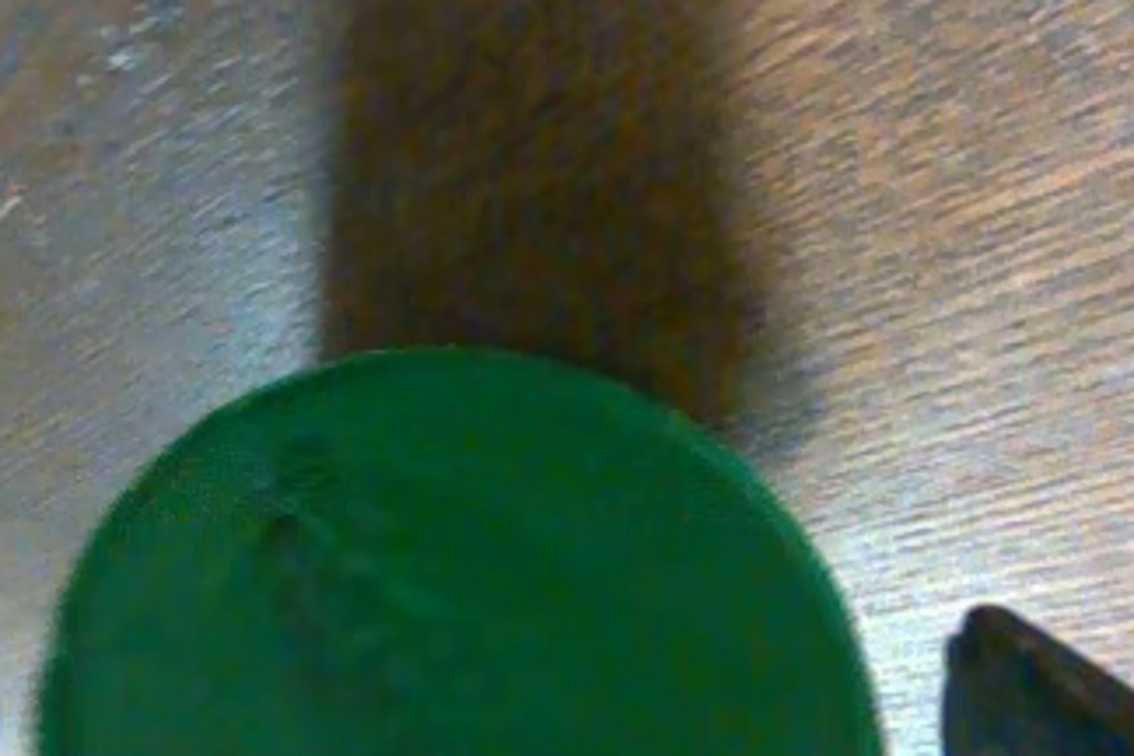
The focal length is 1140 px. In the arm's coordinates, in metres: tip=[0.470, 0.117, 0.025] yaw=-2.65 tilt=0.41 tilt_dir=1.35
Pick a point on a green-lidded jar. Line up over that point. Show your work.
Green-lidded jar: pixel (453, 638)
Where the gripper would land: (453, 669)
Offset right in the picture ~ -0.001 m
Offset up in the picture ~ 0.005 m
Picture right, in the arm's axes = (cos(yaw), sin(yaw)) = (cos(-2.65), sin(-2.65)) = (-0.882, -0.472)
Picture up, in the arm's axes = (-sin(yaw), cos(yaw)) = (0.472, -0.882)
Move = offset right * picture right + offset up * picture up = -0.001 * (-0.882, -0.472) + 0.005 * (0.472, -0.882) = (0.003, -0.004) m
Goal = tip + move = (0.470, 0.117) + (0.003, -0.004) = (0.473, 0.113) m
Length of the move = sqrt(0.003**2 + (-0.004)**2) = 0.005 m
Lined up already (within 0.02 m)? 0.005 < 0.02, so yes
